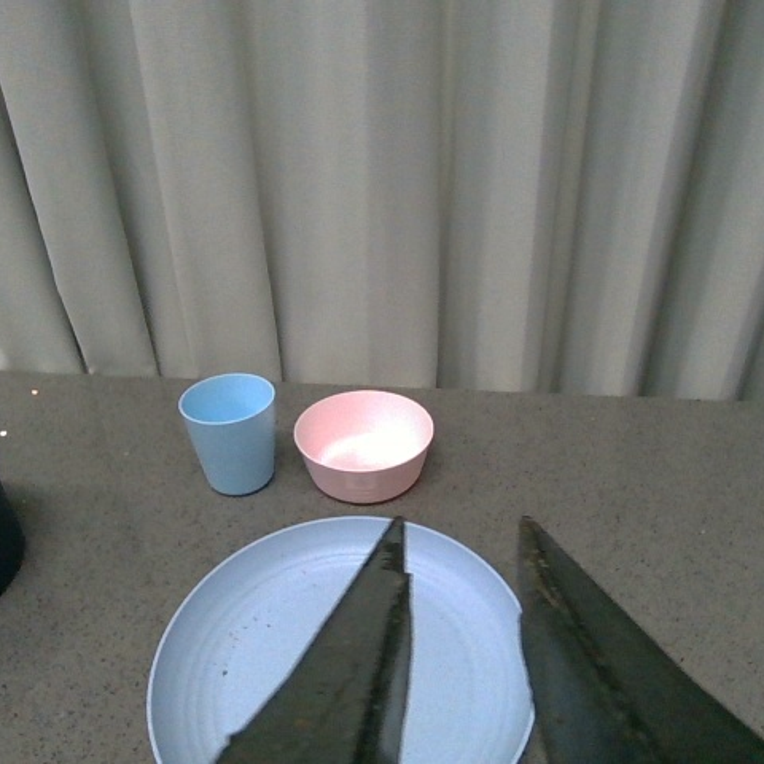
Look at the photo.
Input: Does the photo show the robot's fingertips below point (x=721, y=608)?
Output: no
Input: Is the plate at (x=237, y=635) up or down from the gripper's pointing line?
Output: down
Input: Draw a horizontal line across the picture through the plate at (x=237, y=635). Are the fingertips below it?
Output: no
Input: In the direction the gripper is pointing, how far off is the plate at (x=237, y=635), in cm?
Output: 20
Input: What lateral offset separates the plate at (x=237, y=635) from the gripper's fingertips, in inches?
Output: left by 4
